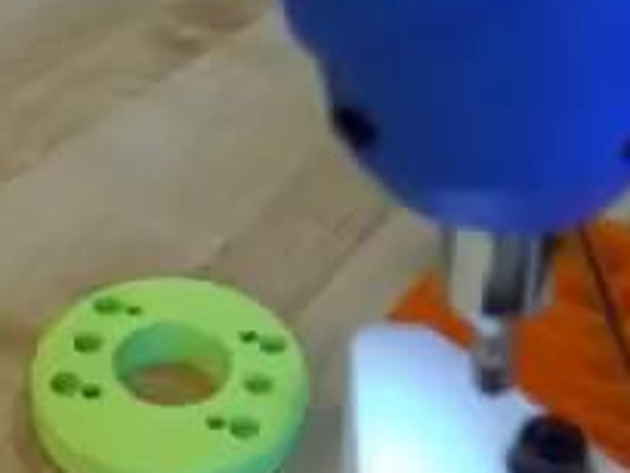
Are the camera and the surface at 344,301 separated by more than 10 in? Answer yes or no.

Yes

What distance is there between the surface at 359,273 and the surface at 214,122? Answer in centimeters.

Looks like 11.7 cm.

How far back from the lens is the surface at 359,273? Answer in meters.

About 0.446 m from the camera.

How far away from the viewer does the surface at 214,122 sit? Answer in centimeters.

It's about 51.8 cm away.

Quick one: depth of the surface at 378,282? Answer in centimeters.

I'd estimate 44.2 cm.

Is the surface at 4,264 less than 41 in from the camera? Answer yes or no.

Yes

